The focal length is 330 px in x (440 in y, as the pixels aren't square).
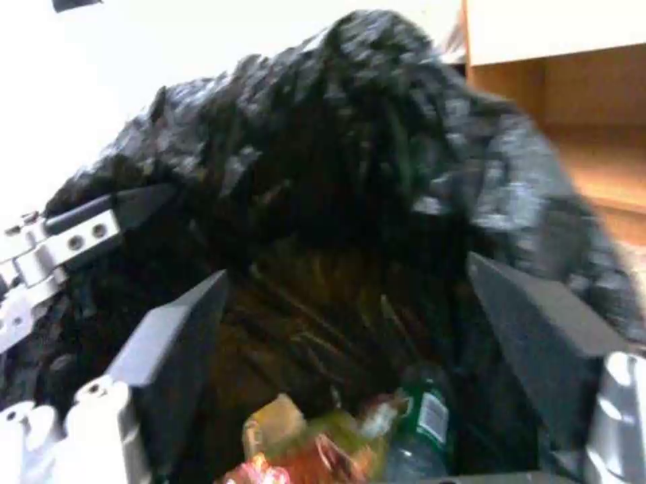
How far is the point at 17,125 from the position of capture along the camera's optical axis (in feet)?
1.409

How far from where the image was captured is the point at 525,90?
0.881m

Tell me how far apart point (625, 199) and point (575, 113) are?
35.3 centimetres

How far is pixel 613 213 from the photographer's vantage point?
2.073 feet

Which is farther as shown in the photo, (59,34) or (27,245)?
(59,34)

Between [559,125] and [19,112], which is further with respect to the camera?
[559,125]

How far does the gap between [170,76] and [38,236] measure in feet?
1.392

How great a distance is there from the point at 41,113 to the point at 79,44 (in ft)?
0.292

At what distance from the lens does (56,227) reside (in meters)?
0.157

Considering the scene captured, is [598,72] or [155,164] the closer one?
[155,164]

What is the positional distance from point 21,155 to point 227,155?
41.6 cm

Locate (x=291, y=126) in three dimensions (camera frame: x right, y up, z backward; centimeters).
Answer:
(-1.8, 4.9, -19.1)

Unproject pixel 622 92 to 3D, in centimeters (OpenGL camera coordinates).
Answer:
(71.1, 26.1, -78.3)

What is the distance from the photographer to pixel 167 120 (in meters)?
0.188

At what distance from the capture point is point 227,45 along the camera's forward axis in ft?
1.775

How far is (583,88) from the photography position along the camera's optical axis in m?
0.849

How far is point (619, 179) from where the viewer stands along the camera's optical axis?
659 mm
